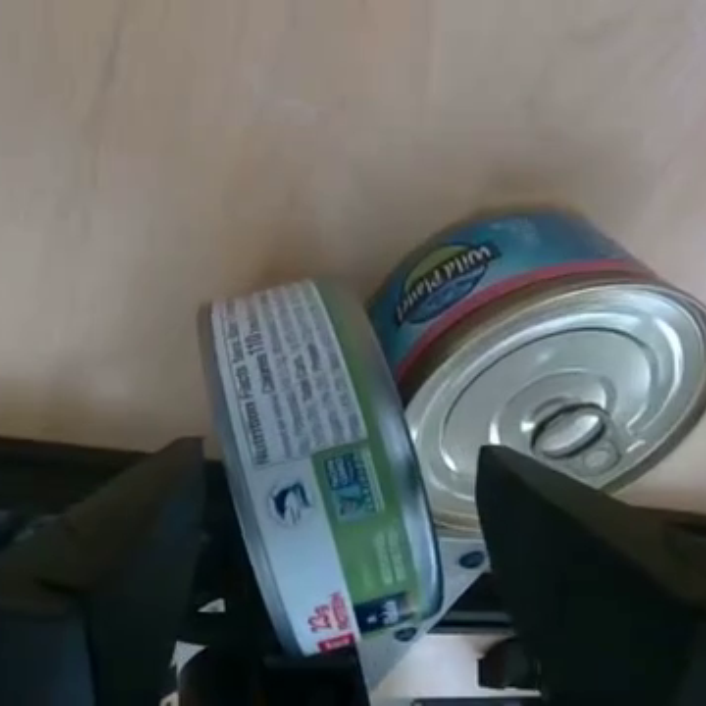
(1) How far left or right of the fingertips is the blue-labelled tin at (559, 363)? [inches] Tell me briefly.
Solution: For the blue-labelled tin at (559, 363): 2.1 inches right.
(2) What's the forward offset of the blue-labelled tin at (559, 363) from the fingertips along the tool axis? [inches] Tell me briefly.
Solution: About 1.7 inches, forward only.
